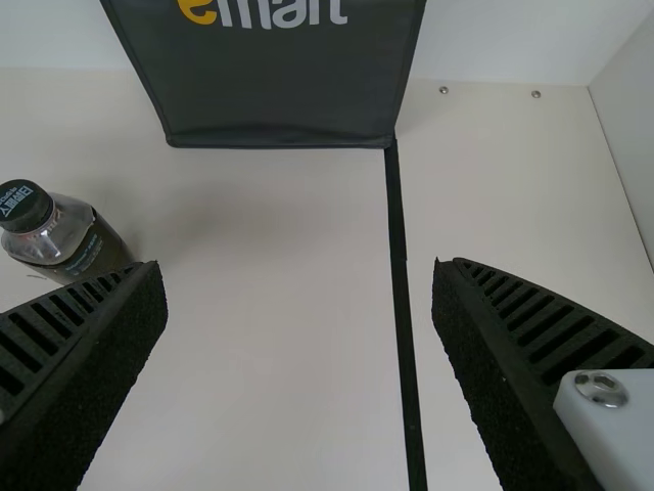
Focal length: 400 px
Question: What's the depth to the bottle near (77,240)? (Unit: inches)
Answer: Its depth is about 13.3 inches.

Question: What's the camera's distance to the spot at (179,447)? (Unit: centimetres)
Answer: 37.9 centimetres from the camera.

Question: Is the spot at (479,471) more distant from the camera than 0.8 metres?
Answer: no

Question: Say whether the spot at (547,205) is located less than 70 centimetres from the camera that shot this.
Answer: yes

